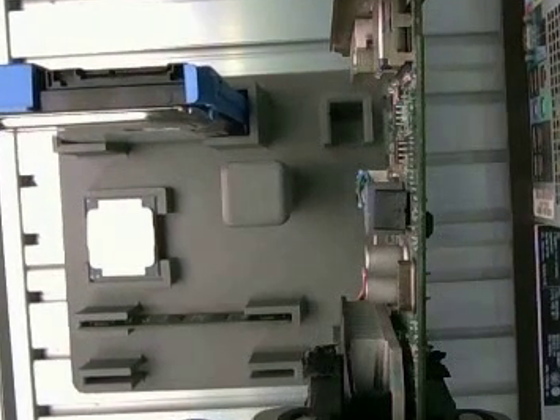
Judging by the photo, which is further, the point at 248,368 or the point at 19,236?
the point at 19,236

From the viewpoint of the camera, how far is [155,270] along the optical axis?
0.416 meters

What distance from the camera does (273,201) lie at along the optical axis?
0.277 meters

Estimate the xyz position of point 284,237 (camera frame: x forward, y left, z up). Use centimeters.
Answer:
(42.0, -0.4, -1.8)

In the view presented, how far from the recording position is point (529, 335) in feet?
1.297

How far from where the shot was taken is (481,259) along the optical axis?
1.345 ft

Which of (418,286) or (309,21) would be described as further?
(309,21)

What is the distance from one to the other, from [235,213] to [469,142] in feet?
0.654

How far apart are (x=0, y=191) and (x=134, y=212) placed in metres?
0.104

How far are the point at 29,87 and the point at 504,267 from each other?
305mm

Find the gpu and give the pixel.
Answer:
(395, 206)

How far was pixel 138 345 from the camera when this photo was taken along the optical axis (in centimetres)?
43.2

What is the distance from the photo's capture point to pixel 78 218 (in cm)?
43.0

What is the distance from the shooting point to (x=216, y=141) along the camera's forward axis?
1.265 ft

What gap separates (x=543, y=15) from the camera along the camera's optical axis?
0.350 meters

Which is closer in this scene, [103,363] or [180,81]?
[180,81]

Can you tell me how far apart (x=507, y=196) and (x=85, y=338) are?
11.78 inches

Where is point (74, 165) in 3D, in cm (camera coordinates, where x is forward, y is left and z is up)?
(43.0, 13.6, 3.0)
